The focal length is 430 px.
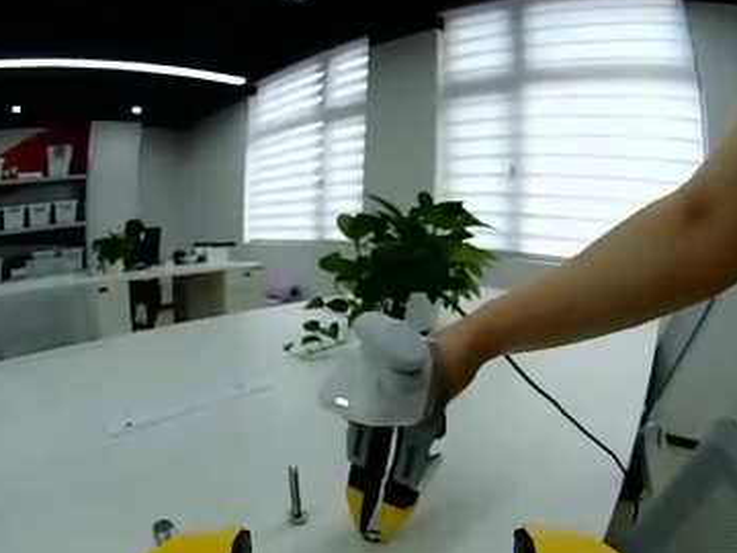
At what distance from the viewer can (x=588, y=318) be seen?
29.7 centimetres

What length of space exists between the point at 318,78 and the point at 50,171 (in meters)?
3.052

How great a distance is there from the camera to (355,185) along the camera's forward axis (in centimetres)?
342.6

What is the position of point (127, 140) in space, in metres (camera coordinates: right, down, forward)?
(-2.905, -1.777, 4.571)

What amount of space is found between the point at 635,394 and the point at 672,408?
1565 mm

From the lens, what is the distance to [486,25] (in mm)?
2536

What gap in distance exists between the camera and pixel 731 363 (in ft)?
5.100

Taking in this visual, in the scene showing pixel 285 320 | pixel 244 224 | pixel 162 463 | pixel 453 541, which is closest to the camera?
pixel 453 541

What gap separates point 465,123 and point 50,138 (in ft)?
14.364

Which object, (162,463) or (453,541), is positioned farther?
(162,463)

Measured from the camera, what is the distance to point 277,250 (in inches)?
158.31

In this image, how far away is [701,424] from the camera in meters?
1.651

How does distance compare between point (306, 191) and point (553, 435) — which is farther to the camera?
point (306, 191)

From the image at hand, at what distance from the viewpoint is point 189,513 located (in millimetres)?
352

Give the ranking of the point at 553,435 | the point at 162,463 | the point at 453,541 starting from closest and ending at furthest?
the point at 453,541 → the point at 162,463 → the point at 553,435

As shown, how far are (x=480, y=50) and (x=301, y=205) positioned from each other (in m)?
2.041

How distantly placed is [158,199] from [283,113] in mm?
2178

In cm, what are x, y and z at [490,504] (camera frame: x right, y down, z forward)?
(12.7, 23.0, 38.7)

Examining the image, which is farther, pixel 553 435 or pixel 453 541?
pixel 553 435

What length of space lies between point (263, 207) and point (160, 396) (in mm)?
3755

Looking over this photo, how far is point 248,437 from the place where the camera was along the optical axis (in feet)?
1.728

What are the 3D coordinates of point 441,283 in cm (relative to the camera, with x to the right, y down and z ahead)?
(17.2, 1.5, 102.0)

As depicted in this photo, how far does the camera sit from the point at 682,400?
173.6 cm
